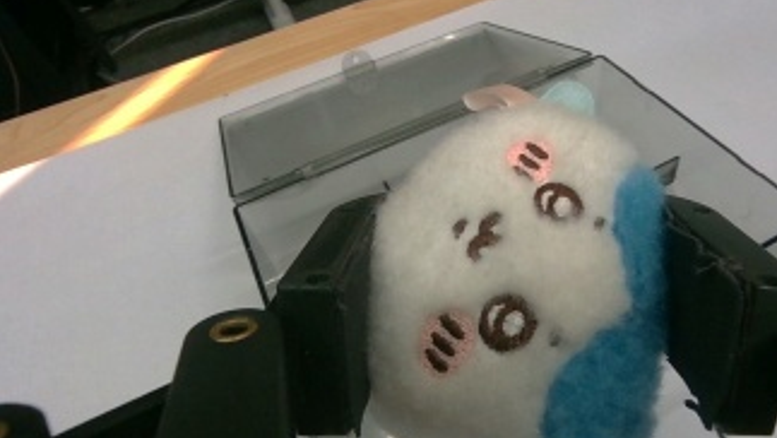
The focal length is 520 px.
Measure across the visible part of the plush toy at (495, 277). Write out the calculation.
Physical size: about 4.4 cm
Opposite edges: (374, 277), (662, 277)
Size in pixels = 662 - 374 = 288 px
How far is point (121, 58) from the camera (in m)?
1.618
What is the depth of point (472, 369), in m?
0.071
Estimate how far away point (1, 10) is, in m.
1.094
